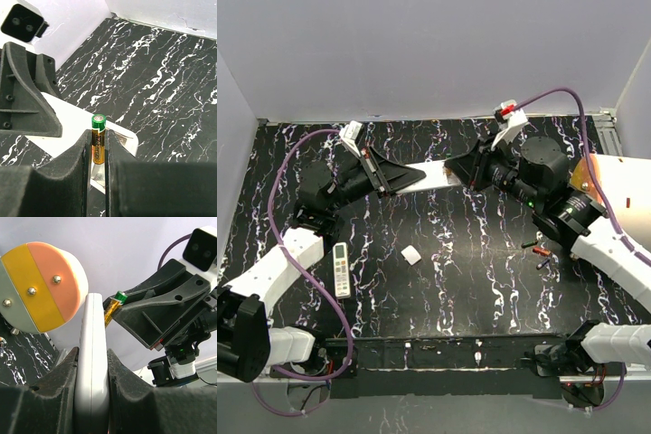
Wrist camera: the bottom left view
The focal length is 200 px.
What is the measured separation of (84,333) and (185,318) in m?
0.157

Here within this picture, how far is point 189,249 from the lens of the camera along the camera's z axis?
0.254 metres

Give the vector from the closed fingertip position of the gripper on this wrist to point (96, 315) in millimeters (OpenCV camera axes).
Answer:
(3, -27, 0)

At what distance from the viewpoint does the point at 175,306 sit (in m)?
0.223

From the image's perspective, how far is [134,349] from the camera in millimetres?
854

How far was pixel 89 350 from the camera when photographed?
0.360ft

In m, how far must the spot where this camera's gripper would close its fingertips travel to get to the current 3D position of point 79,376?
0.055

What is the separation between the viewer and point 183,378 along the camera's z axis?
55.0 cm

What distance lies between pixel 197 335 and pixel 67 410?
1.041 ft

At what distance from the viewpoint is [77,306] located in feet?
1.673

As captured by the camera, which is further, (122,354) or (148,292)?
(122,354)

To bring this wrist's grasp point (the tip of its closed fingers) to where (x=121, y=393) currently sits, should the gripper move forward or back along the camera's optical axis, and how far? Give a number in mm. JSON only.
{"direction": "back", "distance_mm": 77}

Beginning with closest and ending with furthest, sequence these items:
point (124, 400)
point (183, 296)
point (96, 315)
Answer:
point (124, 400), point (96, 315), point (183, 296)

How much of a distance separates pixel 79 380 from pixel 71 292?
0.427 m

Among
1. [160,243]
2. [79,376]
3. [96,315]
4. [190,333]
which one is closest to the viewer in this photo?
[79,376]

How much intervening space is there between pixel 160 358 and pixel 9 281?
482 mm

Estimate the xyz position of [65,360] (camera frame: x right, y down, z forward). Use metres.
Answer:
(-0.026, 0.021, 0.115)

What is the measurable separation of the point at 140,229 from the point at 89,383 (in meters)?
0.674

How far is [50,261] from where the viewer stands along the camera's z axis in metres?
0.478

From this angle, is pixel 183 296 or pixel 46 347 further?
pixel 46 347

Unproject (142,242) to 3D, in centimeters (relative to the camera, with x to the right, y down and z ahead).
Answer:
(11.5, -28.1, 67.5)

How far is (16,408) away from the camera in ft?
0.114

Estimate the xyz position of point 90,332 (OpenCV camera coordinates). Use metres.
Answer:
(-0.012, 0.005, 0.126)

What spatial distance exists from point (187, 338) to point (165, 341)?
121mm

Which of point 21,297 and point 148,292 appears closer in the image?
point 148,292

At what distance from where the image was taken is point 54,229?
668 millimetres

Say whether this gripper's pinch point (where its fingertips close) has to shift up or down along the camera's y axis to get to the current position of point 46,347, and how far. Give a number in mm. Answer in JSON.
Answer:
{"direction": "down", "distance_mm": 65}
